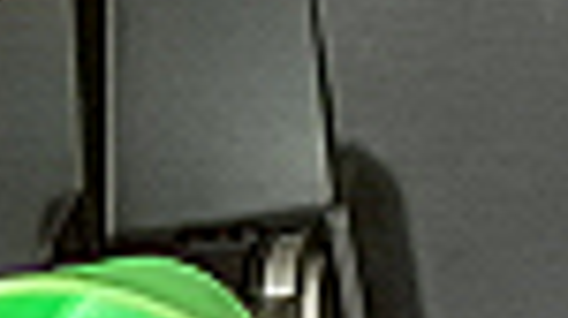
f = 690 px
**Question:** Work out how far the surface at (155, 223) is from the camera's viewpoint. Report lengths in cm. Format: JSON
**Answer:** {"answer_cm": 50.3}

**Question:** what depth is the surface at (480, 3) at
Report lengths in cm. Format: JSON
**Answer:** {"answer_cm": 41.0}

**Question:** Please report the distance between the lens and the surface at (140, 155). Report lengths in cm. Format: JSON
**Answer:** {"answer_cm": 51.2}

**Question:** Taking depth into account, what's the distance between the surface at (140, 155) and the surface at (155, 223) in cm? Format: JSON
**Answer:** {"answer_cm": 5.3}

**Question:** How far does the camera sit from the surface at (11, 291) in cm? Format: JSON
**Answer:** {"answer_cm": 12.0}

**Question:** Estimate how far from the lens the surface at (344, 170) is. Report lengths in cm. Format: JSON
**Answer:** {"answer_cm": 42.4}

**Question:** How far does the surface at (405, 306) lie from the point of view of this shot in cm? Format: JSON
**Answer:** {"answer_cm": 39.8}

**Question:** camera to the surface at (458, 117) distance pls
Report lengths in cm. Format: JSON
**Answer:** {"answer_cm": 40.7}

